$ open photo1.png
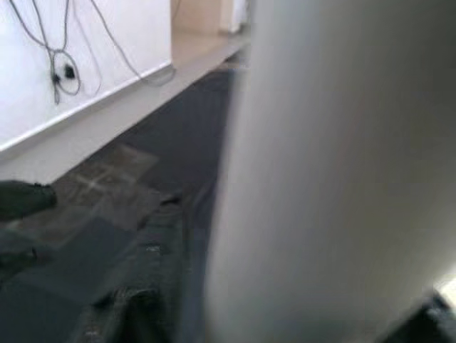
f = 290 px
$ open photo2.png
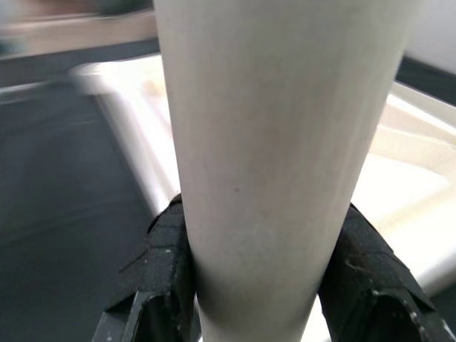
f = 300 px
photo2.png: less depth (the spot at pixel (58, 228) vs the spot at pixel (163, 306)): the spot at pixel (163, 306)
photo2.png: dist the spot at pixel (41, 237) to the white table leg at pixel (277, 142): 239 mm
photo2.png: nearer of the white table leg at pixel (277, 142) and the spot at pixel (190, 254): the white table leg at pixel (277, 142)
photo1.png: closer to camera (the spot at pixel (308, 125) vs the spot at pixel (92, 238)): the spot at pixel (308, 125)
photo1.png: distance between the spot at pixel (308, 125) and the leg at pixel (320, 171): 7 mm
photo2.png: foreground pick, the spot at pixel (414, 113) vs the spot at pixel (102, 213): the spot at pixel (102, 213)
